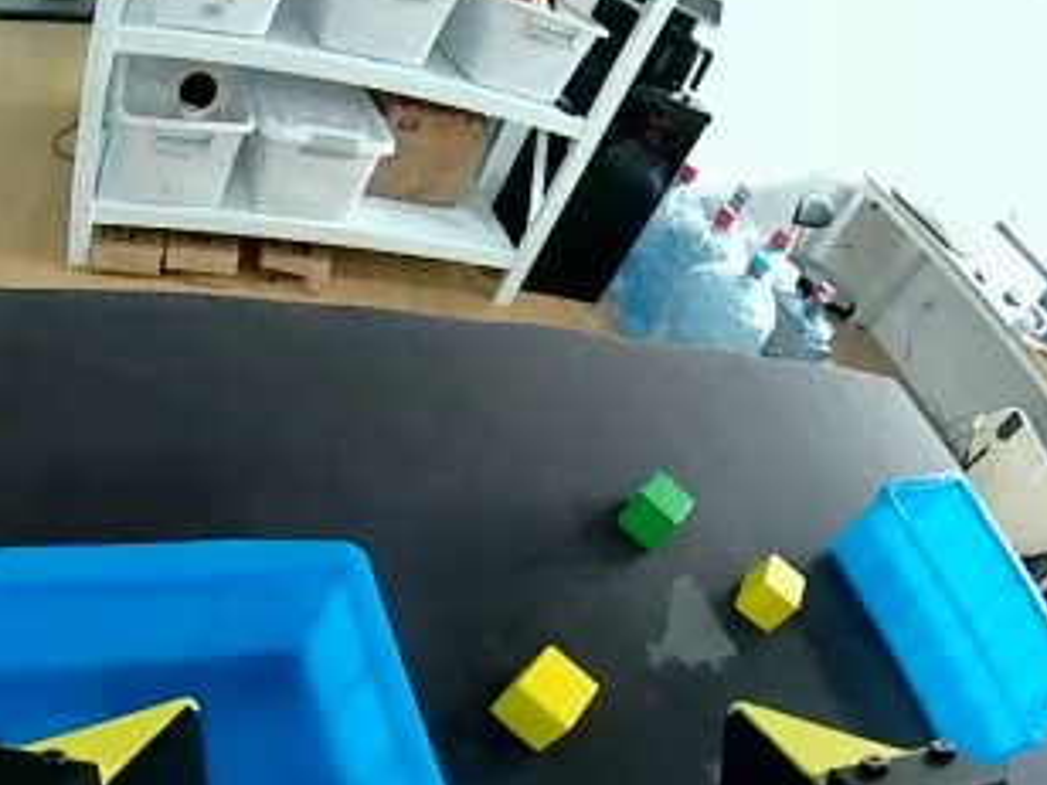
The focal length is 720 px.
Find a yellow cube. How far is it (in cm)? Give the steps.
Pixel: (552, 691)
Edges: (516, 731), (577, 667)
Apparent span = √((577 - 516)² + (731 - 667)²) = 88 px
Physical span ≈ 3.9 cm
Depth = focal length × physical span / apparent span = 720 × 3.9 / 88 = 31.9 cm
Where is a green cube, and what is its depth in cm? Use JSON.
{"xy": [657, 508], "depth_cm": 40.4}
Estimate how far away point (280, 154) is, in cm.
136.2
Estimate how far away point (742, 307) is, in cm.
165.0
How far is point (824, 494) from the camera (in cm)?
55.2
